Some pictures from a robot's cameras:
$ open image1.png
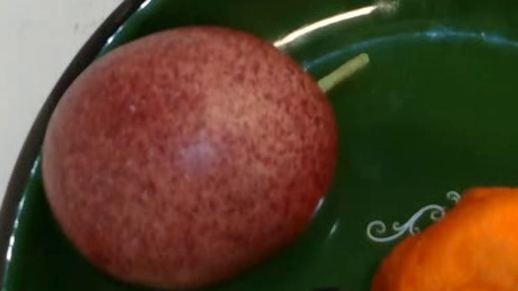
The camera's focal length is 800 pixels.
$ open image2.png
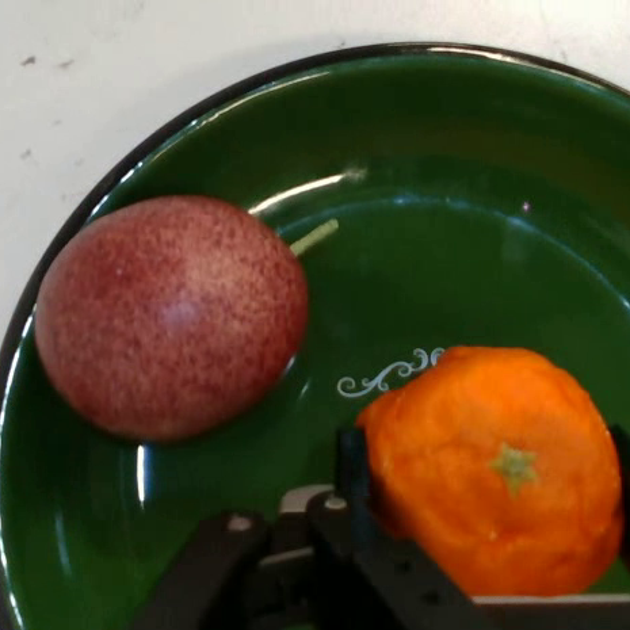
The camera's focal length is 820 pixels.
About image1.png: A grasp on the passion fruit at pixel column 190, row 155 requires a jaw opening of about 6.6 cm.
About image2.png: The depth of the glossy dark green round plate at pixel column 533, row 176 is 25.0 cm.
